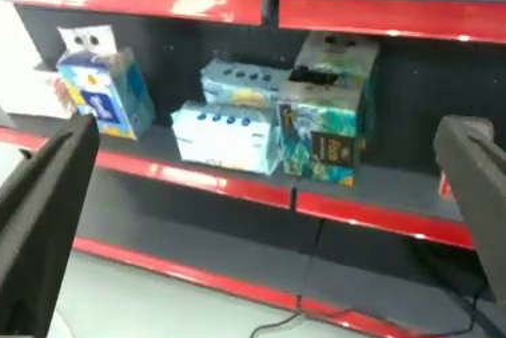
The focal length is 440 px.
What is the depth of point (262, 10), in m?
0.568
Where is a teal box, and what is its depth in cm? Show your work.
Pixel: (106, 76)
Edge pixels: (91, 54), (133, 138)
Size in pixels = √((133 − 91)² + (138 − 54)²) = 94 px
Physical size ≈ 21.6 cm
Distance from the camera = focal length × physical size / size in pixels = 440 × 21.6 / 94 = 101.1 cm
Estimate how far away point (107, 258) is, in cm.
151.6
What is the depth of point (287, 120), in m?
0.767
